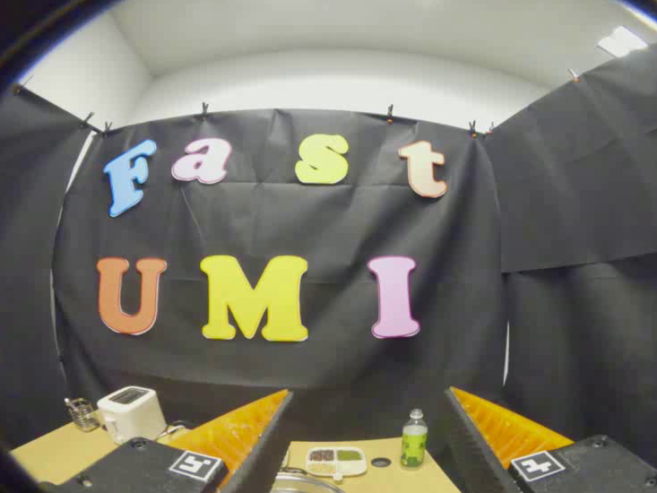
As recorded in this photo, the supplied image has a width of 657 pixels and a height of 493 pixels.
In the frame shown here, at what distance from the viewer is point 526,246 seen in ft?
2.765

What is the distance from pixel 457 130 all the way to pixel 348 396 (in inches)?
52.80

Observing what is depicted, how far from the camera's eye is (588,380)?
1.546ft

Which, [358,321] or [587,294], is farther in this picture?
[358,321]

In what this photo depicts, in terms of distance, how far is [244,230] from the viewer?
98.9 centimetres

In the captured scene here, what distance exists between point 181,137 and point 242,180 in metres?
0.409

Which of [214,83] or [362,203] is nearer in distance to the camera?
[362,203]

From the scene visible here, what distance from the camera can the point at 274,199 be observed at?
40.42 inches

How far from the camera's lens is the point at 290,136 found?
1.108 metres

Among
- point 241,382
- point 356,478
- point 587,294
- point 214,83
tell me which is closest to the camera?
point 356,478

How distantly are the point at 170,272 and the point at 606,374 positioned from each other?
55.29 inches

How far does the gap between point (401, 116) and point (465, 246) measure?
743 mm

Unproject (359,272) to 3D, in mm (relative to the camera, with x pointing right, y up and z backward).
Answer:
(106, -102, -977)

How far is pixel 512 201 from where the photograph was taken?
36.93 inches

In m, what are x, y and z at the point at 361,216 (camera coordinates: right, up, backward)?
(0.115, 0.122, -1.017)

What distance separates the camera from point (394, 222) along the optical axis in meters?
1.023

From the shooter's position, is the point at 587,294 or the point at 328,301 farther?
the point at 328,301

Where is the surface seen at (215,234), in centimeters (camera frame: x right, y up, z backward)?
(-40.3, 5.8, -98.0)

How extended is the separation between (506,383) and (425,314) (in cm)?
45.0

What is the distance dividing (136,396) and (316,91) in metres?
1.660

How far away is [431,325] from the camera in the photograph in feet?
3.052

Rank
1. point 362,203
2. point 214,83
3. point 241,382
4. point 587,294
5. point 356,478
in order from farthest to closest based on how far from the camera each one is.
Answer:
point 214,83 → point 362,203 → point 241,382 → point 587,294 → point 356,478

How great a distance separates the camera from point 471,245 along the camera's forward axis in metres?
0.986
